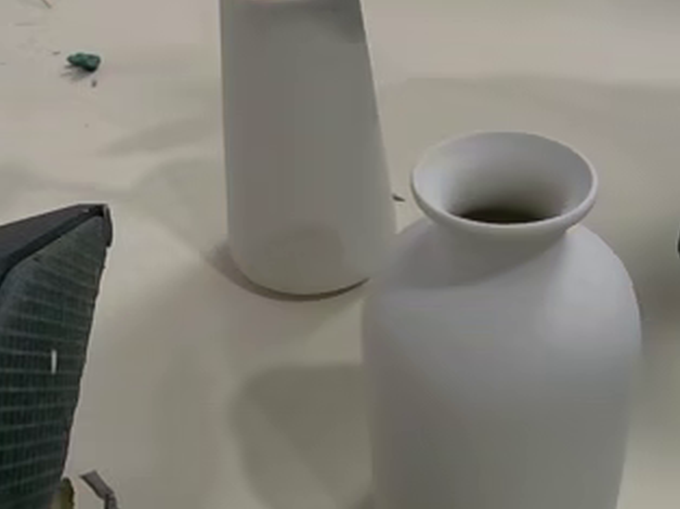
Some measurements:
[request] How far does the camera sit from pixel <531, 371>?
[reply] about 21.0 cm
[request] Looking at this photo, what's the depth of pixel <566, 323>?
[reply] about 21.1 cm
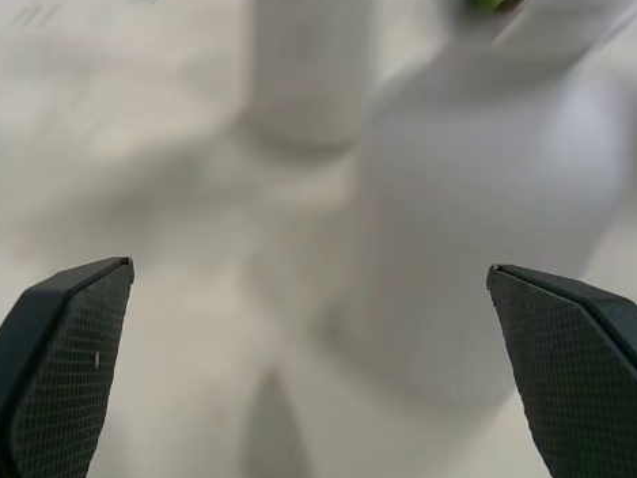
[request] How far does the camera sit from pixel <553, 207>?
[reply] about 14.0 cm
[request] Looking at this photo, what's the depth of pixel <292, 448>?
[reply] about 19.5 cm
